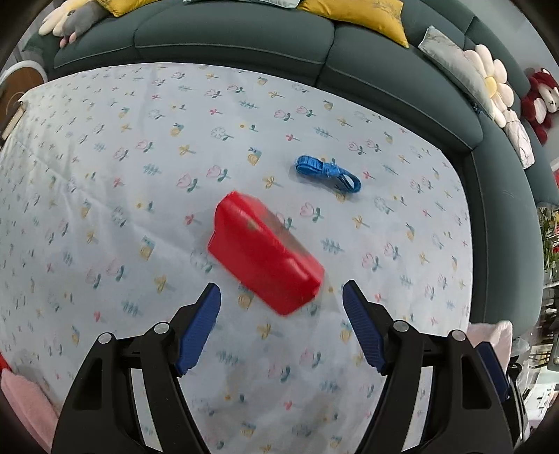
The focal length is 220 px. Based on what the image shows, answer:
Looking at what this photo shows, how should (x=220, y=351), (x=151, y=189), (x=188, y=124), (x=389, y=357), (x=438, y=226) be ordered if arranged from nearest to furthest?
(x=389, y=357) < (x=220, y=351) < (x=151, y=189) < (x=188, y=124) < (x=438, y=226)

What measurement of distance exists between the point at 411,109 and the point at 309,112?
0.56 metres

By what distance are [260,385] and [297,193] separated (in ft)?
0.60

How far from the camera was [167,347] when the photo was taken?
6.4 centimetres

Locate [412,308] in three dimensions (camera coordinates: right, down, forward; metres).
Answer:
(0.146, 0.089, 0.193)

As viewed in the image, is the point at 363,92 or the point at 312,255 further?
the point at 363,92

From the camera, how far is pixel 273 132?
0.22 metres

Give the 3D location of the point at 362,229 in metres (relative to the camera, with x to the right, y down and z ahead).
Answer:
(0.084, 0.002, 0.208)

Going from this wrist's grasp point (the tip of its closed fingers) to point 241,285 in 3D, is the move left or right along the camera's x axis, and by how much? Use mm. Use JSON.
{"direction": "left", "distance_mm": 32}

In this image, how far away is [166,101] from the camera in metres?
0.21

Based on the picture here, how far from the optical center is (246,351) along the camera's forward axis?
157mm

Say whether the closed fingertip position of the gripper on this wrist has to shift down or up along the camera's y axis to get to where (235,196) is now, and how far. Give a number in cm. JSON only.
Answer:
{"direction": "up", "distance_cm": 5.7}

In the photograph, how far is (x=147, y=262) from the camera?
6.36 inches

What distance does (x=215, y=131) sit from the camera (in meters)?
0.21

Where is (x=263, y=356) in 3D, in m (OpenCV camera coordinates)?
(-0.014, 0.108, 0.158)

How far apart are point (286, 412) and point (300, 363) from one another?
56 mm

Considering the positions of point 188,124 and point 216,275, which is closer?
point 216,275

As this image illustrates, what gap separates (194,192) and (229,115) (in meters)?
0.10

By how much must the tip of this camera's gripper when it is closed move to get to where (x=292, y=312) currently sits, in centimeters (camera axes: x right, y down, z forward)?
(1.0, 3.2, 3.1)

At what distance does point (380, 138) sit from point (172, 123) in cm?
26.4

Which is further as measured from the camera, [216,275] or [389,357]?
[216,275]

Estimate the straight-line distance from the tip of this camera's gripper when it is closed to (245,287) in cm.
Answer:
5.4

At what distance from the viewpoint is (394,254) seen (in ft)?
0.68

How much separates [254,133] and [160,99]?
14.3 centimetres

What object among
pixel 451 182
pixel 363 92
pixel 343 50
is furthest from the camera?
pixel 363 92

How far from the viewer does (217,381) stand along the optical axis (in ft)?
0.47

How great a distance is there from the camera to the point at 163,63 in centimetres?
23.3
